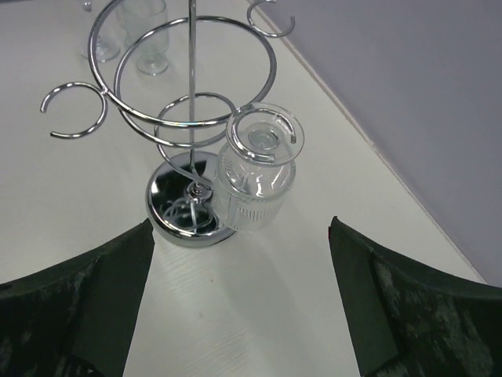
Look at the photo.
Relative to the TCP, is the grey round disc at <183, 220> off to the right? no
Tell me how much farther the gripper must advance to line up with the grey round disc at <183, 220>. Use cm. It's 15.1 centimetres.
